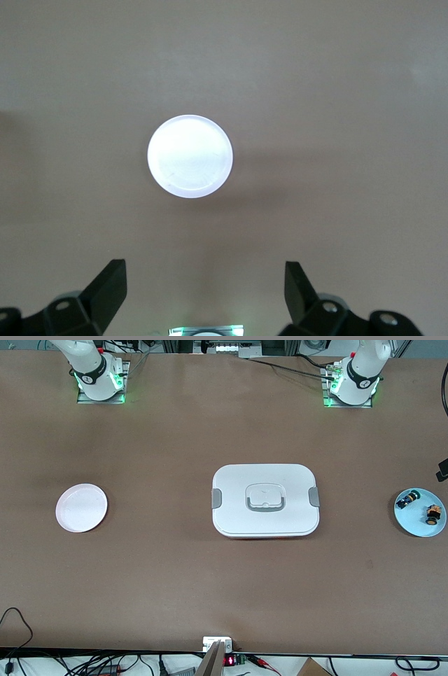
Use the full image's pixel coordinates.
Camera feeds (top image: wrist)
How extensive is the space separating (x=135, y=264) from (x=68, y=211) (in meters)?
0.204

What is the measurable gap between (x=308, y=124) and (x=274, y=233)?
270 mm

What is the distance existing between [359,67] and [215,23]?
31.8cm

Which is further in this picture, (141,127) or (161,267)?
(161,267)

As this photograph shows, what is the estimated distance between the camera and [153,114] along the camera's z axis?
1.927ft

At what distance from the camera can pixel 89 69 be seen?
56.3cm

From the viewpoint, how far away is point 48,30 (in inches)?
21.46

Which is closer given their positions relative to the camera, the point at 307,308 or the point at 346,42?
the point at 307,308

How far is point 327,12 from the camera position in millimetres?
553

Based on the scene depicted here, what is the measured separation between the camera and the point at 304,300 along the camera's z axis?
0.113 m

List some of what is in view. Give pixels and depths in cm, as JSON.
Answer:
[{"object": "bare white plate", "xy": [190, 156], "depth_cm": 60.5}]

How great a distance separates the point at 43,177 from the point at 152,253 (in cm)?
30.3

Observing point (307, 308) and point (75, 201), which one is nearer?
point (307, 308)

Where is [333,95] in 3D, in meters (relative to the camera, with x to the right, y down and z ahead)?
(0.237, -0.161, 0.590)

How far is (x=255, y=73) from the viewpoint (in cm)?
57.5

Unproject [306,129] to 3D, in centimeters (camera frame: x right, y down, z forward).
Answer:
(18.0, -8.9, 60.4)

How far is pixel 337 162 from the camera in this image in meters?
0.622

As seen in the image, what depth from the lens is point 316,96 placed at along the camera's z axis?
58.9cm
